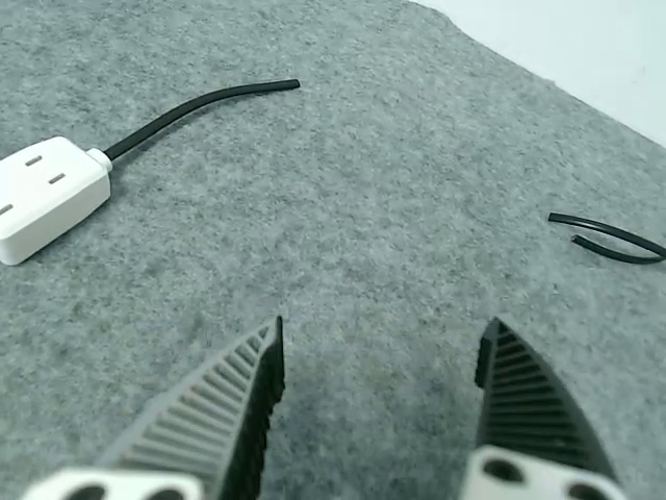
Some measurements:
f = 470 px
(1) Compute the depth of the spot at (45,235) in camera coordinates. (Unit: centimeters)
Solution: 17.2
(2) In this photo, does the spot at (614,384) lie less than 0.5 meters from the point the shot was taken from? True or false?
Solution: True
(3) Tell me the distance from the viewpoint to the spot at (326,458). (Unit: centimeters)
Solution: 16.7
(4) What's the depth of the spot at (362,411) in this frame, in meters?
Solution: 0.180
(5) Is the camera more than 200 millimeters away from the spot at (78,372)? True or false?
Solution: False
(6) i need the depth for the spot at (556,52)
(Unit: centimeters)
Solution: 36.7
